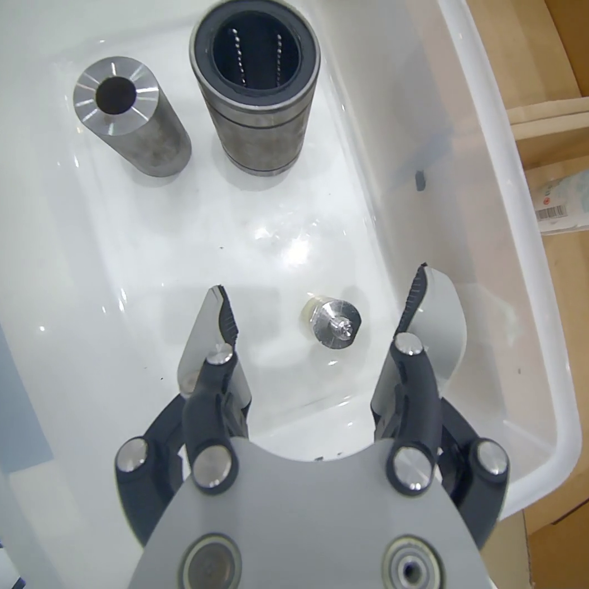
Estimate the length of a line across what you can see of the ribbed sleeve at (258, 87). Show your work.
Real size ≈ 4.5 cm
Edges: (199, 87), (315, 87)
Apparent size = 315 - 199 = 116 px
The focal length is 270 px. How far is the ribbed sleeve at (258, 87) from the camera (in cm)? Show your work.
Distance from the camera = focal length * real size / apparent size = 270 * 4.5 / 116 = 10.5 cm
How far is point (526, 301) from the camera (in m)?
0.094
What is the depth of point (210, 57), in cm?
10.0
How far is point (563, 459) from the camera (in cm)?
9.6
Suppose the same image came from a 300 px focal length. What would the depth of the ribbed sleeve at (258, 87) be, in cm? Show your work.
Distance from the camera = focal length * real size / apparent size = 300 * 4.5 / 116 = 11.6 cm
